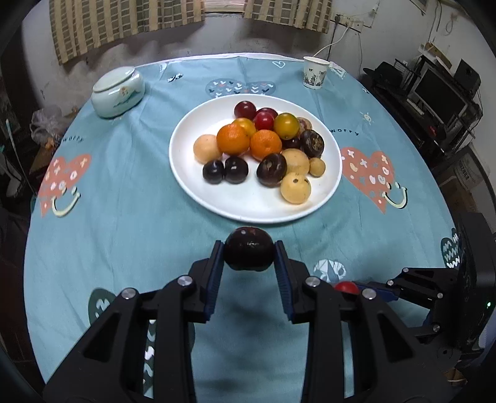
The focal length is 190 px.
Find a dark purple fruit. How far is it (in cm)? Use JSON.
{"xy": [249, 252], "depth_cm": 11.0}
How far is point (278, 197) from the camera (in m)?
0.246
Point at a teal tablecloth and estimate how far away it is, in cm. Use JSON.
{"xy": [124, 217], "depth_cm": 21.4}
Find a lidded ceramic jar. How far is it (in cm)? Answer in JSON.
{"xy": [118, 92], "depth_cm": 27.7}
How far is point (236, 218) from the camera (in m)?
0.199
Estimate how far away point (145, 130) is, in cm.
29.3
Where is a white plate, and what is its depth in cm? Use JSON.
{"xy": [248, 205], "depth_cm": 23.6}
